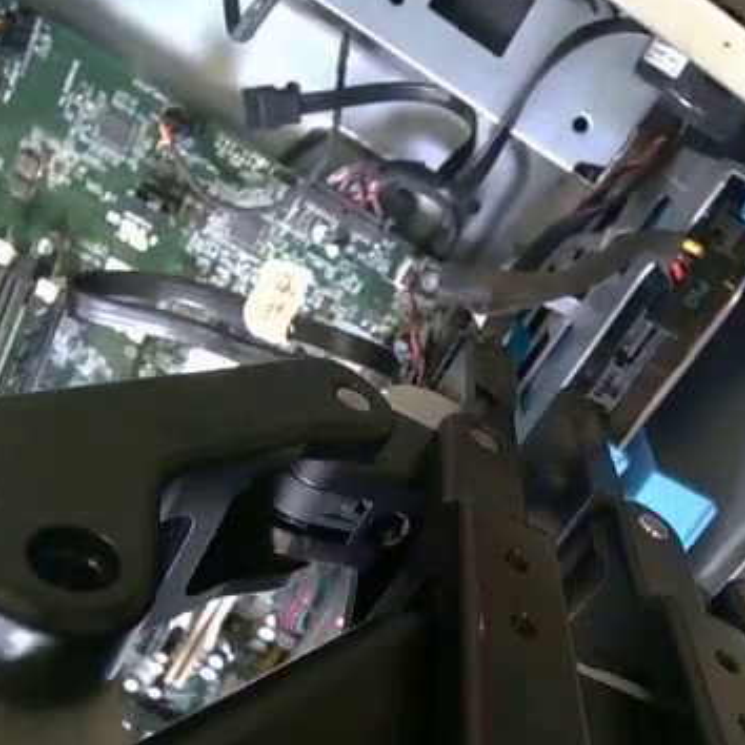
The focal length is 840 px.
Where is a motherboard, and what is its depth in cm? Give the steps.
Position in the image: (9, 133)
Opposite edges: (0, 341), (159, 91)
Size in pixels = sqrt((159 - 0)^2 + (341 - 91)^2) = 296 px
Actual size: about 11.7 cm
Distance = focal length * actual size / size in pixels = 840 * 11.7 / 296 = 33.2 cm
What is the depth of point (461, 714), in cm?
6.9
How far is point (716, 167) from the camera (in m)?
0.20
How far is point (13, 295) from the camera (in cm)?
32.1
